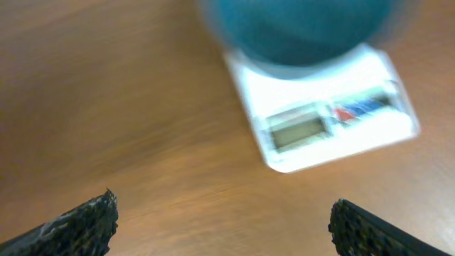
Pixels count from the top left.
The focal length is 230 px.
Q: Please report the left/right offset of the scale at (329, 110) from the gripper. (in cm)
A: Measured sideways from the fingers, the position of the scale at (329, 110) is 11.0 centimetres to the right.
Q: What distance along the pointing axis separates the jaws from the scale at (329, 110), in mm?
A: The remaining forward travel before the fingers are even with the scale at (329, 110) is 162 millimetres.
